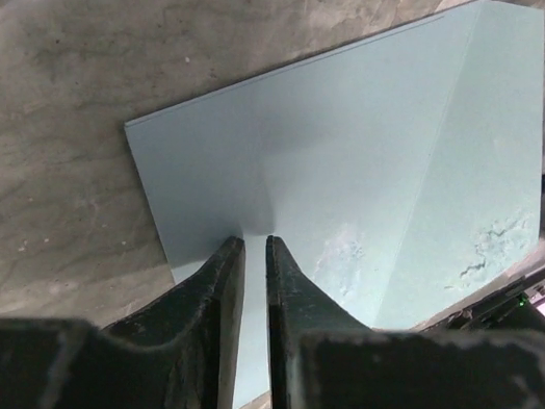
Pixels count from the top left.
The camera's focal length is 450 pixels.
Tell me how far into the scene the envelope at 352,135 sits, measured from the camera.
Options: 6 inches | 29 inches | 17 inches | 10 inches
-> 6 inches
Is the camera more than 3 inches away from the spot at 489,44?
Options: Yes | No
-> Yes
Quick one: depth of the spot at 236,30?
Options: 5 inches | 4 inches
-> 4 inches
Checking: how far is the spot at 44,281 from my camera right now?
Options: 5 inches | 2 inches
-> 5 inches
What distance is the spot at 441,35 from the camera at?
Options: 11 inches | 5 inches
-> 5 inches
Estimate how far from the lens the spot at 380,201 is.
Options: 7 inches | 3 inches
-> 7 inches
